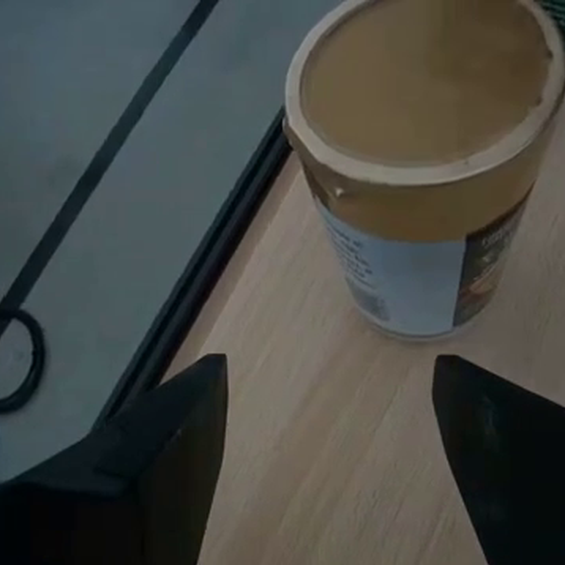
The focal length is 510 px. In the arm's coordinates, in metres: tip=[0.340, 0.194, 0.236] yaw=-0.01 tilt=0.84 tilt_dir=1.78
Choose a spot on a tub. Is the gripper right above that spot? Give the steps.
Tub: pixel (428, 166)
Spot straight below the gripper: (371, 446)
Offset right in the picture ≈ 0.024 m
Offset up in the picture ≈ 0.034 m
Picture right, in the arm's axes = (cos(yaw), sin(yaw)) = (cos(-0.01), sin(-0.01)) = (1.000, -0.010)
Picture up, in the arm's axes = (-sin(yaw), cos(yaw)) = (0.010, 1.000)
Move = offset right × picture right + offset up × picture up = 0.024 × (1.000, -0.010) + 0.034 × (0.010, 1.000) = (0.024, 0.034) m
New position = tip + move = (0.340, 0.194) + (0.024, 0.034) = (0.364, 0.228) m
Distance to move = √(0.024² + 0.034²) = 0.042 m
Lined up (within 0.02 m)? 0.042 ≥ 0.02, so no
